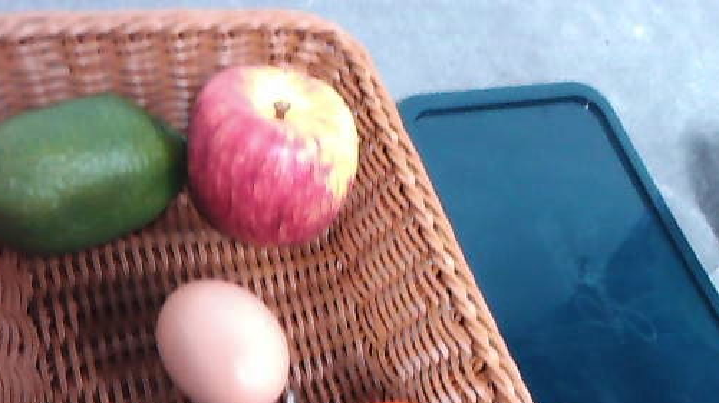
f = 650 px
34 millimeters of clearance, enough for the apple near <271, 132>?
No
